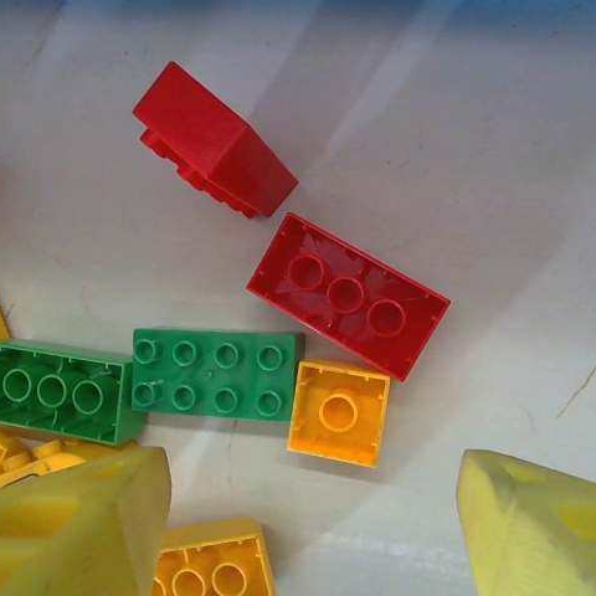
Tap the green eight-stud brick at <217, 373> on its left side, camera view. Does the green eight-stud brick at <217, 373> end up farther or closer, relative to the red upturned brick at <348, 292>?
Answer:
Closer
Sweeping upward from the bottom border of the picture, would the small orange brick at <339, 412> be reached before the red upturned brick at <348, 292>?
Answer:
Yes
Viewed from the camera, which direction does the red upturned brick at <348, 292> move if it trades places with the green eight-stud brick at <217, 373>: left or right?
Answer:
Left
